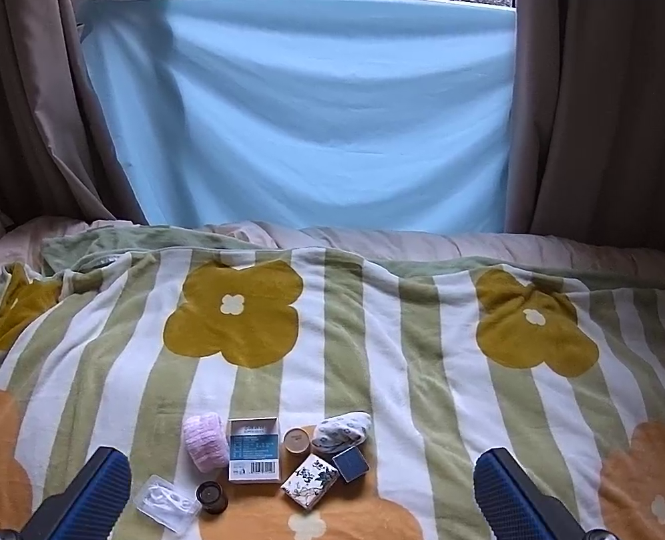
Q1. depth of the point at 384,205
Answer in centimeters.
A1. 114.1 centimeters

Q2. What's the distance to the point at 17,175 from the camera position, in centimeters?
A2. 89.3 centimeters

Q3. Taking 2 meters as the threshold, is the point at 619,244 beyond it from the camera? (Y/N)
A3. N

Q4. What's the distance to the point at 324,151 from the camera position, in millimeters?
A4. 1064 millimeters

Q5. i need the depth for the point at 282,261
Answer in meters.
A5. 0.815 meters

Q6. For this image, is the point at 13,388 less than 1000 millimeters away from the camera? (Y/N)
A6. Y

